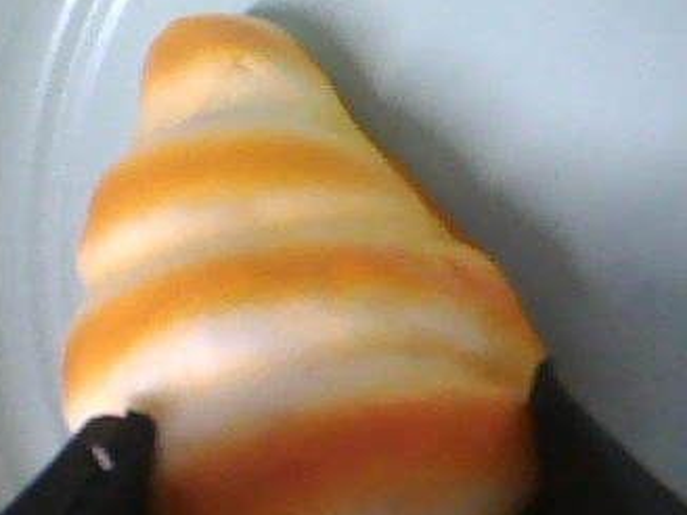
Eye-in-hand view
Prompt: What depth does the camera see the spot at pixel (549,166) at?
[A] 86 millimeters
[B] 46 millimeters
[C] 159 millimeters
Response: [C] 159 millimeters

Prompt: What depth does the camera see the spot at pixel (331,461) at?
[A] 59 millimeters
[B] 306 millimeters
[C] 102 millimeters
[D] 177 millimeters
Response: [C] 102 millimeters

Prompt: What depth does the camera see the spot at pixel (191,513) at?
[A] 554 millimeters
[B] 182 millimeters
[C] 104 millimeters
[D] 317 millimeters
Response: [C] 104 millimeters

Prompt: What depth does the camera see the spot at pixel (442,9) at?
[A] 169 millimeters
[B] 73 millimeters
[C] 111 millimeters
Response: [A] 169 millimeters

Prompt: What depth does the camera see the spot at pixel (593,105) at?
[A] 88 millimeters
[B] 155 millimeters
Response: [B] 155 millimeters

